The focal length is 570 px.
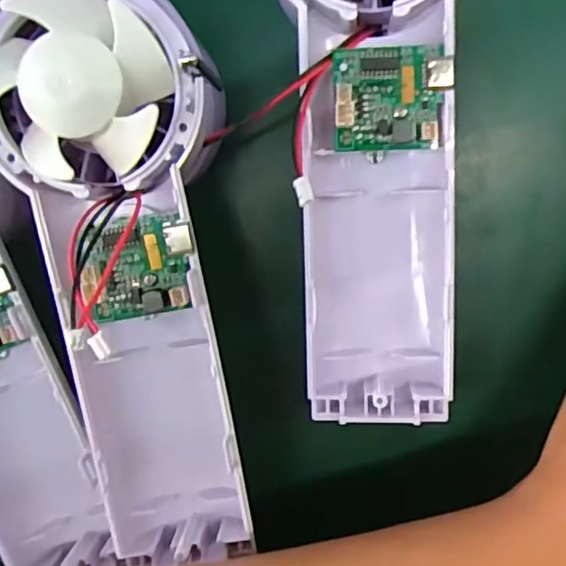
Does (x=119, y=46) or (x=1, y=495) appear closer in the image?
(x=119, y=46)

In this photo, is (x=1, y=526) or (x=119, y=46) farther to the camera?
(x=1, y=526)

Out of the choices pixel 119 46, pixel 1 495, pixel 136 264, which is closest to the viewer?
pixel 119 46

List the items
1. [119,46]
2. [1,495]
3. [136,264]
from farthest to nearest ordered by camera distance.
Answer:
[1,495] → [136,264] → [119,46]

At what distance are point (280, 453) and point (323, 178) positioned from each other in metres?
0.09

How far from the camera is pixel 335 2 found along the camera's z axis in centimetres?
15.1

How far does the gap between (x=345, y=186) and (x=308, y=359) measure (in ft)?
0.17

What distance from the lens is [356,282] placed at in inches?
6.63

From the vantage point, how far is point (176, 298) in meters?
0.16

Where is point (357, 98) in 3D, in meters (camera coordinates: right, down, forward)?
(0.021, -0.051, 0.155)

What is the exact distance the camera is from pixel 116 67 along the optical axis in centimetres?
14.3

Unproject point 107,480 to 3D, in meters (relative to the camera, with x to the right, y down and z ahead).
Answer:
(-0.051, 0.058, 0.171)

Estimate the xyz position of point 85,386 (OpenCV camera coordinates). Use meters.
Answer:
(-0.055, 0.029, 0.163)

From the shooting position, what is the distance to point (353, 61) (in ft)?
0.50

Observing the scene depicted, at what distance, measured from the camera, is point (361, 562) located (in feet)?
0.48

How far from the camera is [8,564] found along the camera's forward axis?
0.18m

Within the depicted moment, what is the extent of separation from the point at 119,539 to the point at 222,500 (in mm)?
32

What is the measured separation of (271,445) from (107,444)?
0.05 m

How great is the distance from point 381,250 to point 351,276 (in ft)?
0.04

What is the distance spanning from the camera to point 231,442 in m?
0.17

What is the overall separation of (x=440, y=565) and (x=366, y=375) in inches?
2.16

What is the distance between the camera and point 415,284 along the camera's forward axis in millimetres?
169
